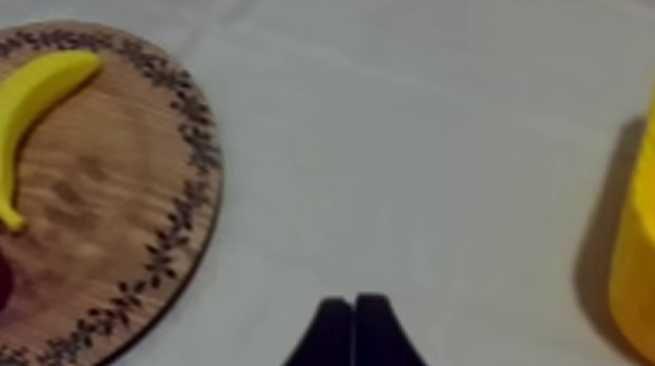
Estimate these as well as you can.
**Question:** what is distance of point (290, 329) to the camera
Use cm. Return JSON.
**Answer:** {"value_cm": 36}

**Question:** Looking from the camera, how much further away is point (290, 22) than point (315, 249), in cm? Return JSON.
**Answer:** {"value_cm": 12}

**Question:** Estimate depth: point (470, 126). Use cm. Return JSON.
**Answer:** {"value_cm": 46}

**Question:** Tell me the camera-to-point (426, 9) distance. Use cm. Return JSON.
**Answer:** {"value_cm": 53}

